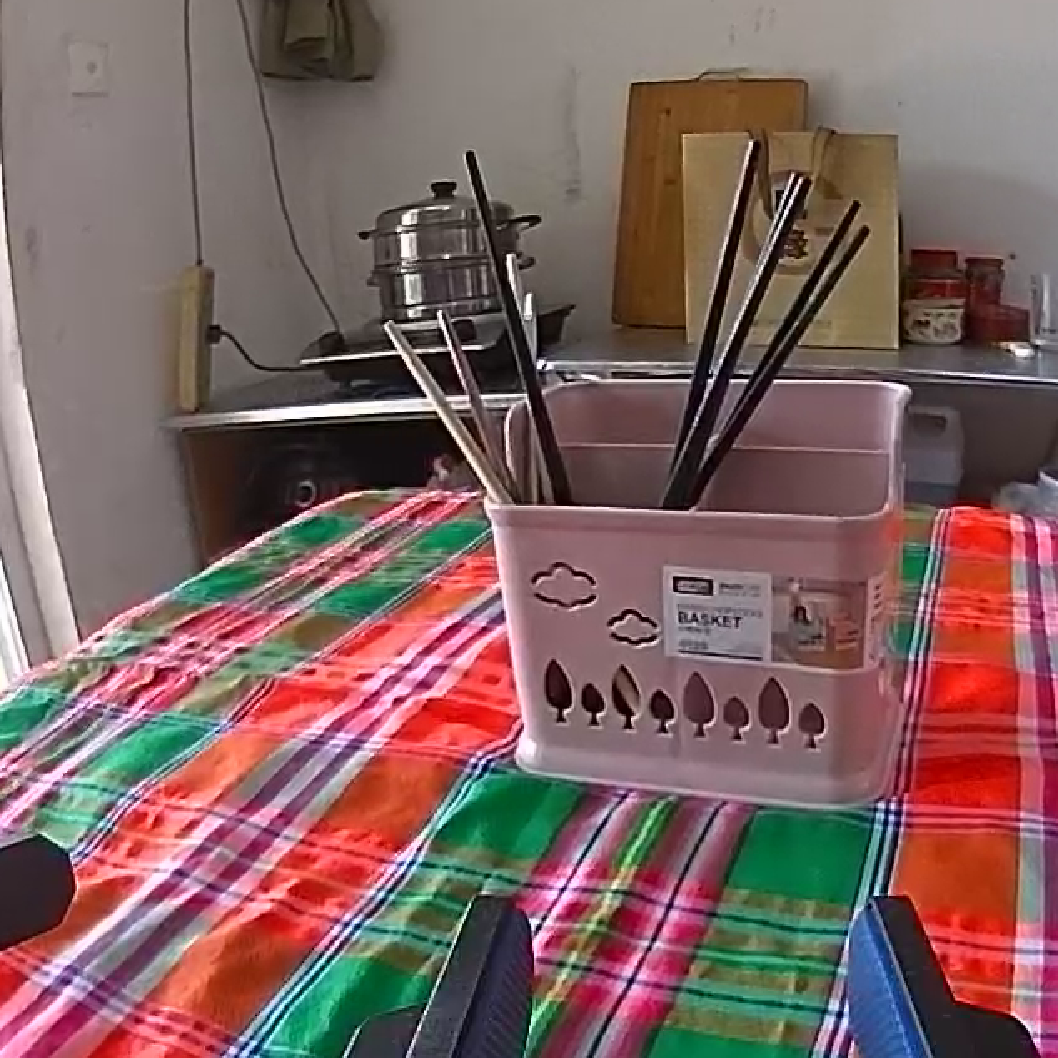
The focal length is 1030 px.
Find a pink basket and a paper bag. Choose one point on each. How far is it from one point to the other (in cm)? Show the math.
Pink basket: at (711, 653), depth ≈ 36.6 cm
Paper bag: at (851, 171), depth ≈ 131.7 cm
Offset in the image plane ≈ 73.4 cm
Depth offset = 131.7 - 36.6 = 95.1 cm
Total distance = √(offset in the image plane² + depth offset²) = √(73.4² + 95.1²) = 120.1 cm
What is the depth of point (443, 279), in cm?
147.5
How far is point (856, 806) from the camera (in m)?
0.371
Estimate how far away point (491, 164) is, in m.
1.695
